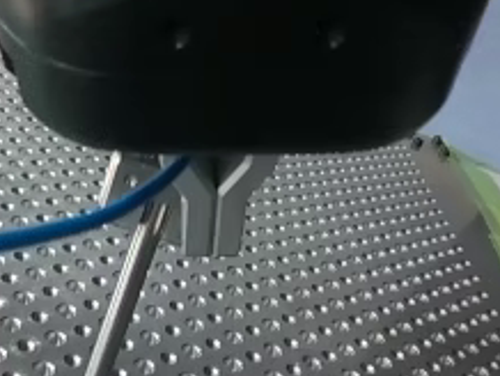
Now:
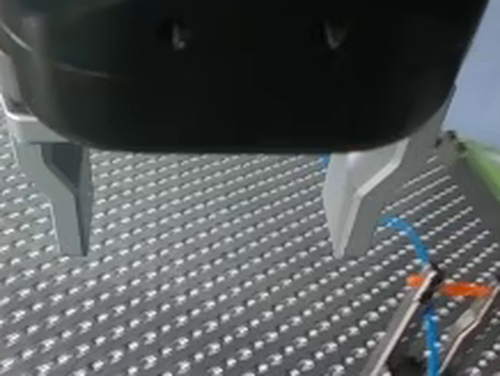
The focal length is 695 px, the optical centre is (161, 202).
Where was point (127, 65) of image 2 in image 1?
on the gripper
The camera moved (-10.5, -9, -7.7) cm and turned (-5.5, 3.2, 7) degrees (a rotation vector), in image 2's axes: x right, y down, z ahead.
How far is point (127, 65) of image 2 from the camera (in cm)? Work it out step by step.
Match in image 1: it moves with the camera, so can't triangulate
Depth by eye ~ 8.2 cm
